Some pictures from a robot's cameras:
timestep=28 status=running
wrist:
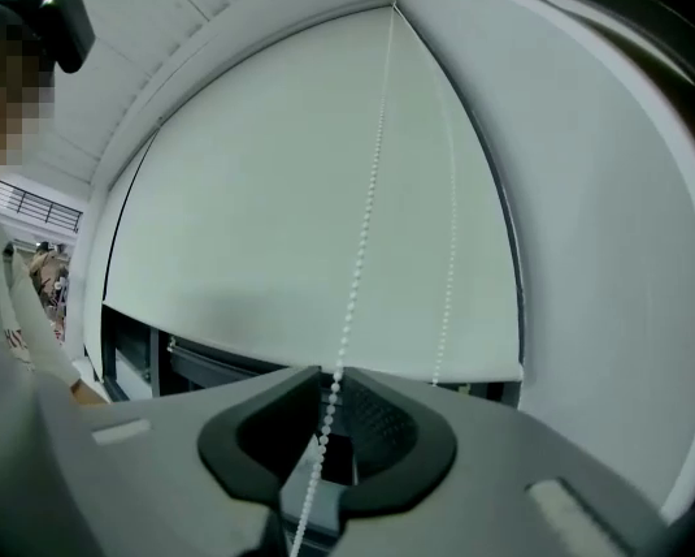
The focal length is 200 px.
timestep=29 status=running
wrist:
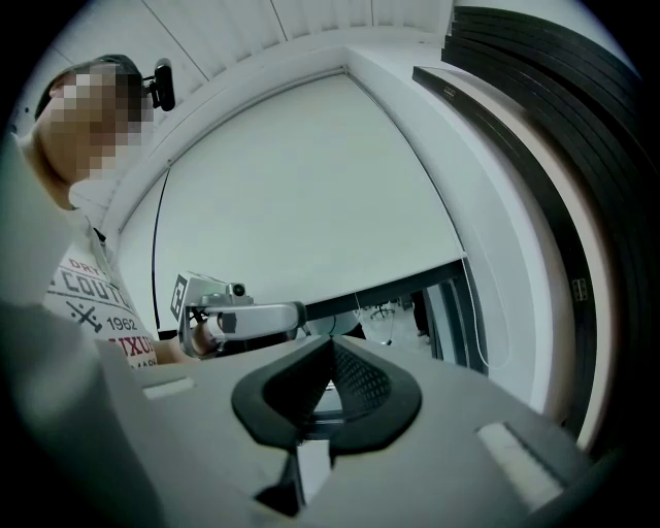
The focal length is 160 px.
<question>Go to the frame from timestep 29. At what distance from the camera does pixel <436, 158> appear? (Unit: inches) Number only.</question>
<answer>15</answer>
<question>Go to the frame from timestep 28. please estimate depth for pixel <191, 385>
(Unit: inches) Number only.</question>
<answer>21</answer>
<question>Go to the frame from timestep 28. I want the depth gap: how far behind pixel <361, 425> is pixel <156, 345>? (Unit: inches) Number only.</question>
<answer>15</answer>
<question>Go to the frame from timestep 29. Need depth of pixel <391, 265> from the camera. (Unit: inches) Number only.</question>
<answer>18</answer>
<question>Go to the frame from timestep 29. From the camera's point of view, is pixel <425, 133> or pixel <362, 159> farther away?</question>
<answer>pixel <362, 159></answer>
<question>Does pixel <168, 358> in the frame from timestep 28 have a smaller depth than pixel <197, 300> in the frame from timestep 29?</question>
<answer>no</answer>
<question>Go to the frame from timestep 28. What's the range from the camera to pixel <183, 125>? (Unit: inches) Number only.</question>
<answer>27</answer>
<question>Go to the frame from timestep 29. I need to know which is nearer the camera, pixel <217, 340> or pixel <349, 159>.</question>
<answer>pixel <217, 340></answer>
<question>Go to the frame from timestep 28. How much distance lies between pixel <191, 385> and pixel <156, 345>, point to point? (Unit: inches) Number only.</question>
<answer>8</answer>
